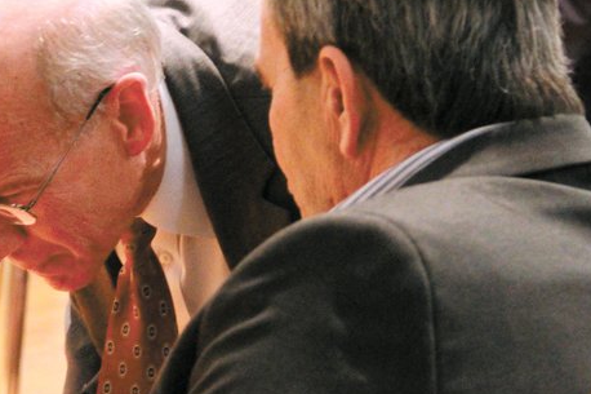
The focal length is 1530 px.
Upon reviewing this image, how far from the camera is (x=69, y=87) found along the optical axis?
147 centimetres

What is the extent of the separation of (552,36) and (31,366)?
3.25m

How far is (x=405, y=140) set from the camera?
105 centimetres

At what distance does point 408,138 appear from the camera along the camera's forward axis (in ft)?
3.44

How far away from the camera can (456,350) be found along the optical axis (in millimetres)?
874

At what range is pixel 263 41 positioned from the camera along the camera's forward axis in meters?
1.13

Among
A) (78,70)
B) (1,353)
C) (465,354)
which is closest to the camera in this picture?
(465,354)

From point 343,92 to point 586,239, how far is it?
189mm

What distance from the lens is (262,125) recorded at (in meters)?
1.58

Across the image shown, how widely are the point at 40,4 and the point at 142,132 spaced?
17cm

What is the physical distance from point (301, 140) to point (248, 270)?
0.74 feet

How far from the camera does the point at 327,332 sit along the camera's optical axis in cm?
87

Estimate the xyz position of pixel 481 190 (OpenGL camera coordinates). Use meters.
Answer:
(0.12, 0.00, -0.97)

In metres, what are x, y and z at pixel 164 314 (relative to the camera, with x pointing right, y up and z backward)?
(-0.14, -0.12, -1.58)

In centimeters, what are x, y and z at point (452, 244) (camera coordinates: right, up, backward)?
(9, -3, -89)

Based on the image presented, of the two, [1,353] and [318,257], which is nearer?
[318,257]

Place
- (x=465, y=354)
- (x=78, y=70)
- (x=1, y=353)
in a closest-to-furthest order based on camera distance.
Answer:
(x=465, y=354), (x=78, y=70), (x=1, y=353)

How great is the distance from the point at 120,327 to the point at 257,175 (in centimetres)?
21

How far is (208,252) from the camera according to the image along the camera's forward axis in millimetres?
1680

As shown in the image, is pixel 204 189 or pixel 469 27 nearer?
pixel 469 27

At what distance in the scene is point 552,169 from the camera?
40.5 inches

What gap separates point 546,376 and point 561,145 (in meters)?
0.19

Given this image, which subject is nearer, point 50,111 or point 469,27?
point 469,27
